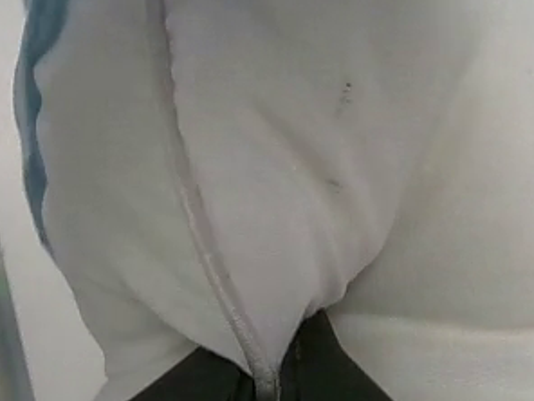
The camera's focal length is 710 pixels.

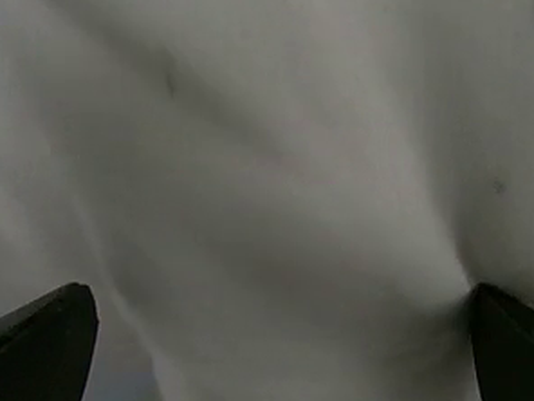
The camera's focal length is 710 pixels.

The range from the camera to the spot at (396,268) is 6.1 inches.
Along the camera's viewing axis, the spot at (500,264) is 6.1 inches out.
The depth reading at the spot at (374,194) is 6.0 inches.
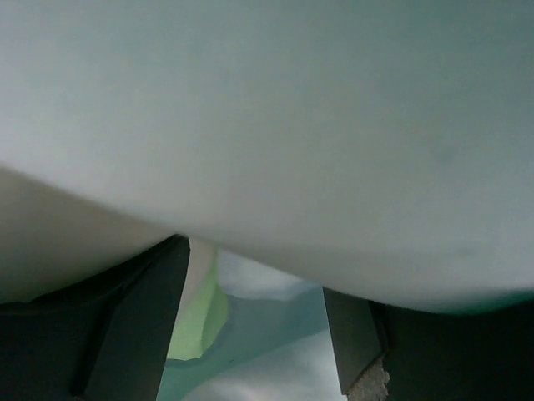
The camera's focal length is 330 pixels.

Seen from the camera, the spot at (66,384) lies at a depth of 2.6 inches.
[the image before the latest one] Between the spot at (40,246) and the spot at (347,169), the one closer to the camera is the spot at (347,169).
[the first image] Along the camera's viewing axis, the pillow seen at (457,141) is 4.9 inches out.
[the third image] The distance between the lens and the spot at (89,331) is 2.7 inches.
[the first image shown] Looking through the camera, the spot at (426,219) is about 4.9 inches away.
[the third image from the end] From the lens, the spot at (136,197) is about 4.4 inches away.
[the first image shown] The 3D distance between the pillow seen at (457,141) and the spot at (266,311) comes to 1.8 inches.
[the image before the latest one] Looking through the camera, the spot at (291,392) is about 6.8 inches away.
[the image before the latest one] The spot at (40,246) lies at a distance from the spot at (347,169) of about 4.2 inches.
